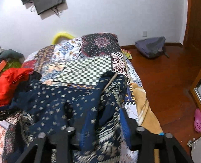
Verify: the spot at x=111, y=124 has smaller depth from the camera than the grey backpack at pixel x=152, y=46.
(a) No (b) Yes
b
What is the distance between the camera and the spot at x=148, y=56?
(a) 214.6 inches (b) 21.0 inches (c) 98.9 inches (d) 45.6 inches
d
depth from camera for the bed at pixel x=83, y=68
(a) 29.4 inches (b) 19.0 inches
b
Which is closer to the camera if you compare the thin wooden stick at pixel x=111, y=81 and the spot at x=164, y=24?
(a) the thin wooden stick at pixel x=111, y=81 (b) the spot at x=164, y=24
a
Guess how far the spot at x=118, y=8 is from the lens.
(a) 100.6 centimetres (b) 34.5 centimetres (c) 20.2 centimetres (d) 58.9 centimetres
a
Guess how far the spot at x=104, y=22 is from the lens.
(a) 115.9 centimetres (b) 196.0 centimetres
a
